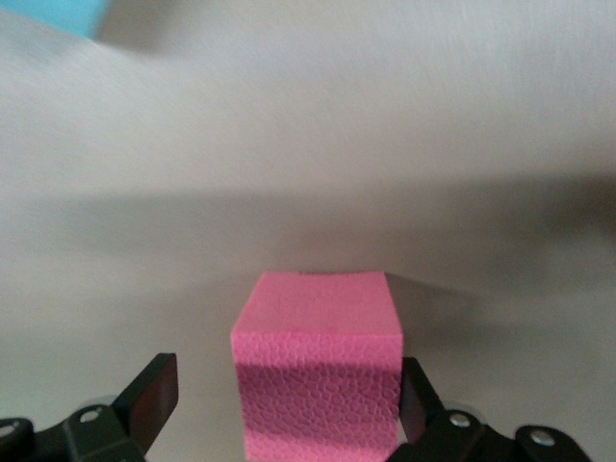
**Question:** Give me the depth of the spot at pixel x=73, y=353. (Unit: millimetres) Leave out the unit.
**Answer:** 212

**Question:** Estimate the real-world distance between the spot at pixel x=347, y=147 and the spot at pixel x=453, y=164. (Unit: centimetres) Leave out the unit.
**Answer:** 4.7

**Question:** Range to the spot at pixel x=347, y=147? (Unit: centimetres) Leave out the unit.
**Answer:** 16.6

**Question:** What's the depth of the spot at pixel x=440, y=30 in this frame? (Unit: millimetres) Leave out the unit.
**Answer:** 149

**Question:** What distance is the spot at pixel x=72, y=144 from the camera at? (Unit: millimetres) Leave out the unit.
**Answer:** 176

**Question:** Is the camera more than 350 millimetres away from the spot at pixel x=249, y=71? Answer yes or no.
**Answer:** No

